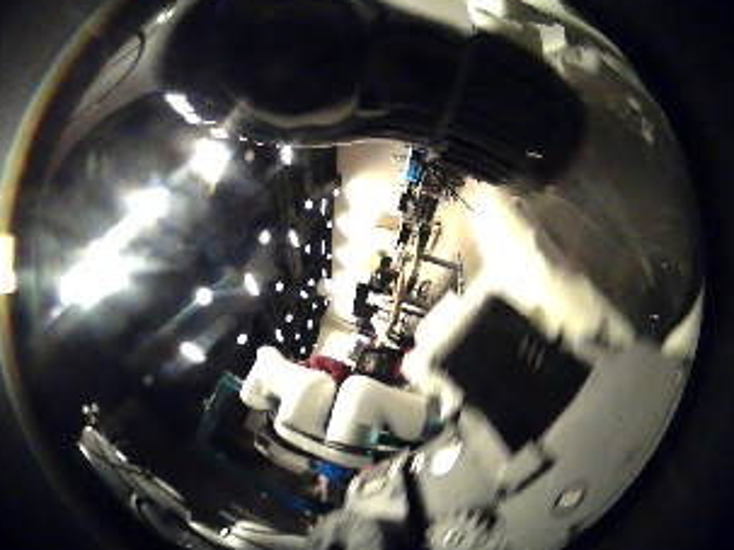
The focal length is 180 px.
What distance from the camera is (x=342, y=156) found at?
536.3 cm

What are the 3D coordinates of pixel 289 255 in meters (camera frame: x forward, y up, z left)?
(5.152, 0.567, 2.287)

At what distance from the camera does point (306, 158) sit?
4395 mm

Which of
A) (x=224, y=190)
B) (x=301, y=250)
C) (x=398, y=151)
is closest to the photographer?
(x=224, y=190)

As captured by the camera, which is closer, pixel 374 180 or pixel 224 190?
pixel 224 190

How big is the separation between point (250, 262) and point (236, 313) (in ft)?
4.301

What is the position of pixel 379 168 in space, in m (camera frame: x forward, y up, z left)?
(5.061, 3.235, -0.365)

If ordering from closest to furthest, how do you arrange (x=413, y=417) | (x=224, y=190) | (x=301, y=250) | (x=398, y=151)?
(x=413, y=417) < (x=224, y=190) < (x=398, y=151) < (x=301, y=250)

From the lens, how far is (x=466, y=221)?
2632mm

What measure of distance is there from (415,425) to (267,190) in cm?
470.8

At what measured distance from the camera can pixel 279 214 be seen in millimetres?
4301

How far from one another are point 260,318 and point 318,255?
9.874 feet

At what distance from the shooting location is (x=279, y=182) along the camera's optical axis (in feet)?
12.831

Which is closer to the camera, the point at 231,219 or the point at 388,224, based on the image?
the point at 231,219

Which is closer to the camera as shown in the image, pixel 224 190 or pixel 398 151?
pixel 224 190

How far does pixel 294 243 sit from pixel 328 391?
5.418 meters

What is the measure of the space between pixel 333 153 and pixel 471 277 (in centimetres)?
576.9

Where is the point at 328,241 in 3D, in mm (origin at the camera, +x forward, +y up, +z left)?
(6873, 1297, 1486)

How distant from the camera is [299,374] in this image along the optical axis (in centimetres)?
34.4

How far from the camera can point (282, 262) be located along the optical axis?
498.4cm

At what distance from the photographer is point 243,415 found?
3738 millimetres

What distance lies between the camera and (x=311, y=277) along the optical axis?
6.616m

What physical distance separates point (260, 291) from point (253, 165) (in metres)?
3.134
